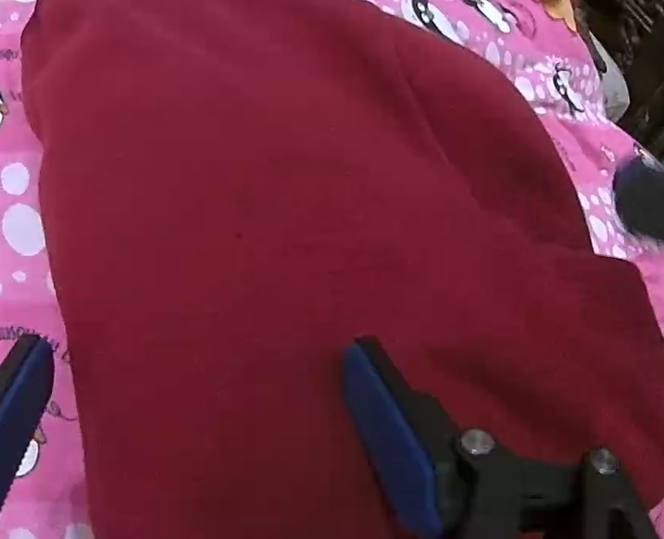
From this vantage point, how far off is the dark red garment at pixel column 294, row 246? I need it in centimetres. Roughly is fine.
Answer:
12 centimetres or so.
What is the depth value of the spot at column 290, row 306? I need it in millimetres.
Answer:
Roughly 113 millimetres.
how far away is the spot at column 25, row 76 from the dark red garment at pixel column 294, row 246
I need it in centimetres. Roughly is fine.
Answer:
12 centimetres
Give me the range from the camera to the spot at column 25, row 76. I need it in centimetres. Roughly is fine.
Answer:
About 14 centimetres from the camera.
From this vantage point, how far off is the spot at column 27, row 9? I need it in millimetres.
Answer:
176 millimetres.
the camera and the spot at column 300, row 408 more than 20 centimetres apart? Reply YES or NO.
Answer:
NO
